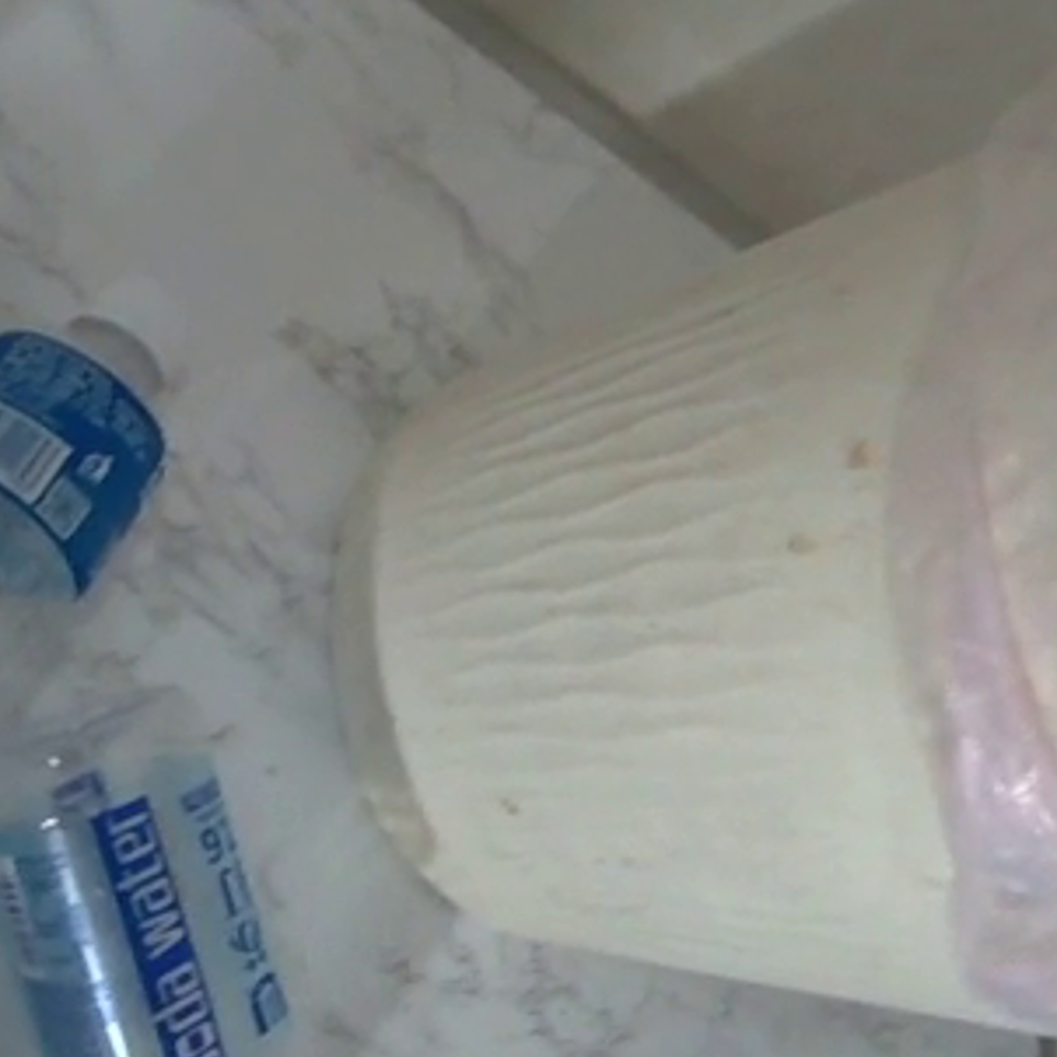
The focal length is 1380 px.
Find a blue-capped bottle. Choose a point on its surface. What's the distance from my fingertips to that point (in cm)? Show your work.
Where the fingertips would meet: at (443, 834), depth ≈ 9.5 cm
Blue-capped bottle: at (110, 866), depth ≈ 33.7 cm
Ahead = object depth − fingertip depth = 33.7 − 9.5 = 24.2 cm
Right of the fingertips ≈ -8.0 cm
Down from the fingertips ≈ 8.4 cm
Distance = √(ahead² + right² + down²) = √(24.2² + (-8.0)² + 8.4²) = 26.8 cm
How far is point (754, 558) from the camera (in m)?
0.33
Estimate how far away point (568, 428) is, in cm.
40.0
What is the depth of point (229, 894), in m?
0.36
